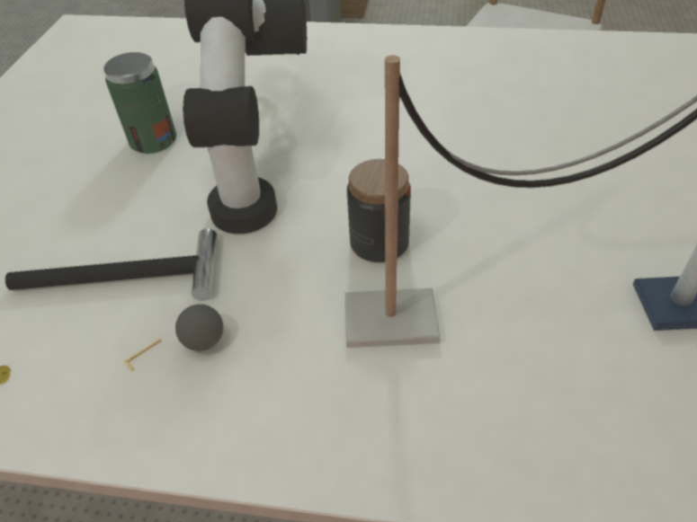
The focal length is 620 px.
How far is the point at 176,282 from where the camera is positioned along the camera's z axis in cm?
83.8

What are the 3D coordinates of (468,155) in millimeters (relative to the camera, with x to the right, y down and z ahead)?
(193, -170, 998)

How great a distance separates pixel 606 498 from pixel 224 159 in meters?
0.598

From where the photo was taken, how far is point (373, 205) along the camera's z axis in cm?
76.9

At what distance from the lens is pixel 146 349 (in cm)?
76.0

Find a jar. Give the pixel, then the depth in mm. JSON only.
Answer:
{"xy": [372, 210], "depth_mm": 770}

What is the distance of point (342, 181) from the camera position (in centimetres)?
96.9

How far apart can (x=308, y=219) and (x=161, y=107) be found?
317 mm

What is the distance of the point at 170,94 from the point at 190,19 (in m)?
0.393

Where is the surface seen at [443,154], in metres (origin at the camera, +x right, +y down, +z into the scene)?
(0.090, -0.101, 0.585)

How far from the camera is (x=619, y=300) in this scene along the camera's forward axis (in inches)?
30.77

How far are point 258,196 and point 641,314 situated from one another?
53.5 centimetres

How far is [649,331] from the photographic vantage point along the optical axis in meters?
0.746

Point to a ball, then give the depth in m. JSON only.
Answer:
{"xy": [199, 327], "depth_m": 0.720}

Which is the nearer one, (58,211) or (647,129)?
(647,129)

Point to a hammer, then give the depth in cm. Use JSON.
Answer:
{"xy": [130, 270], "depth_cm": 82.7}

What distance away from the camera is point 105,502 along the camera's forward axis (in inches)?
61.08

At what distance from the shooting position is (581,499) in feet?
2.009

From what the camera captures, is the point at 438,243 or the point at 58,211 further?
the point at 58,211

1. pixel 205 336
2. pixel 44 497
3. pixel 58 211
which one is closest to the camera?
pixel 205 336
